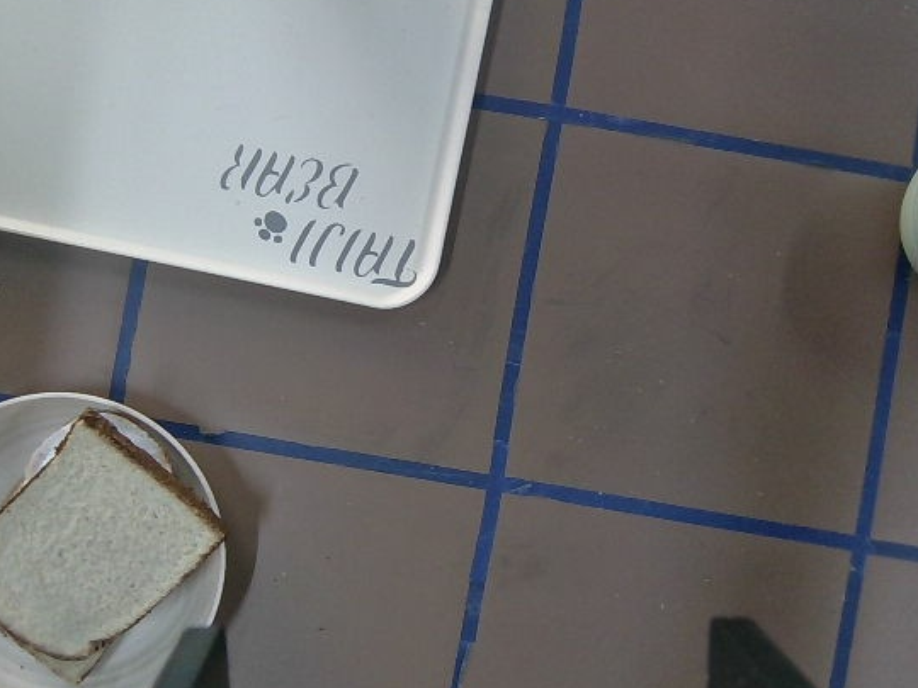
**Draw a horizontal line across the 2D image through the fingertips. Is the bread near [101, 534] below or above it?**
above

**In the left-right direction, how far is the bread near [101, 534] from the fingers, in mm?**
189 mm left

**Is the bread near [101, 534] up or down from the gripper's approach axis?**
down

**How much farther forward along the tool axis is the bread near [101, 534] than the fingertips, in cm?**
around 29.1 cm

